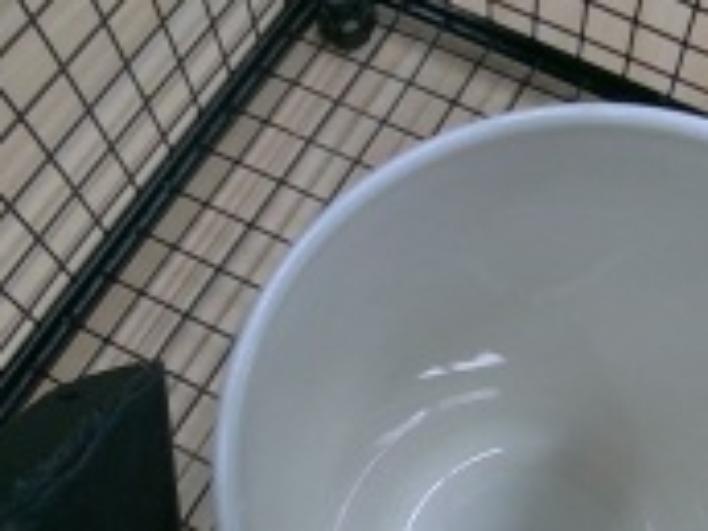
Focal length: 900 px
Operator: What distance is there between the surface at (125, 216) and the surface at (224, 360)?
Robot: approx 4 centimeters
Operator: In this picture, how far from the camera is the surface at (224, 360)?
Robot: Maybe 21 centimeters.
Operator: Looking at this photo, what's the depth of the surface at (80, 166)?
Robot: 23 centimeters from the camera.
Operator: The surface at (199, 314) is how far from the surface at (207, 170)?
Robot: Estimated: 4 centimeters.
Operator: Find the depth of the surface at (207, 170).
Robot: 23 centimeters or so.
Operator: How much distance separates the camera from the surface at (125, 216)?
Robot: Roughly 22 centimeters.
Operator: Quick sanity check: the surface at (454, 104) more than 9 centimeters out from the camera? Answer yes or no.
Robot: yes
